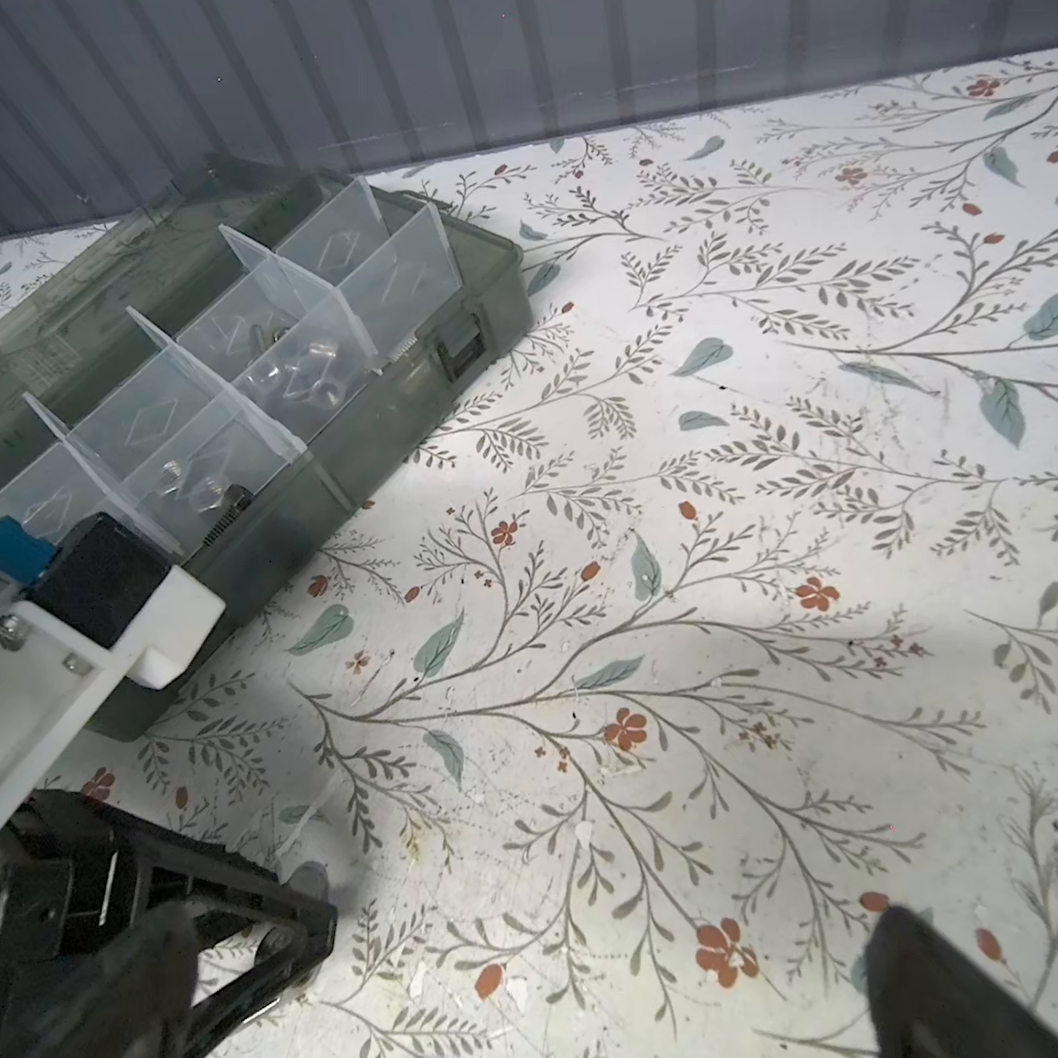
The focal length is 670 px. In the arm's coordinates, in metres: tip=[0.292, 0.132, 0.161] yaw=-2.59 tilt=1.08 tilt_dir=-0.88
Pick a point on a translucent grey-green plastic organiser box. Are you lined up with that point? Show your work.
Translucent grey-green plastic organiser box: pixel (130, 400)
Going straight down, the gripper lands at: (644, 997)
Error right in the picture ~ -0.240 m
Error up in the picture ~ 0.259 m
Picture right, in the arm's axes = (cos(yaw), sin(yaw)) = (cos(-2.59), sin(-2.59)) = (-0.852, -0.524)
Picture up, in the arm's axes = (-sin(yaw), cos(yaw)) = (0.524, -0.852)
Move = error right * picture right + error up * picture up = -0.240 * (-0.852, -0.524) + 0.259 * (0.524, -0.852) = (0.340, -0.095) m
Target = tip + move = (0.292, 0.132) + (0.340, -0.095) = (0.632, 0.037) m
Length of the move = sqrt(0.340**2 + (-0.095)**2) = 0.353 m
Lined up (within 0.02 m)? 0.353 >= 0.02, so no
